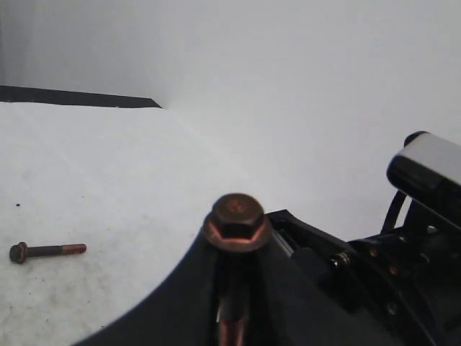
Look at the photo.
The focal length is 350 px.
Looking at this photo, what's the depth of the coppery hex-headed bolt @ 235,226?
Answer:
approx. 0.095 m
how wide would u say the coppery hex-headed bolt @ 235,226 is
Answer:
approx. 0.018 m
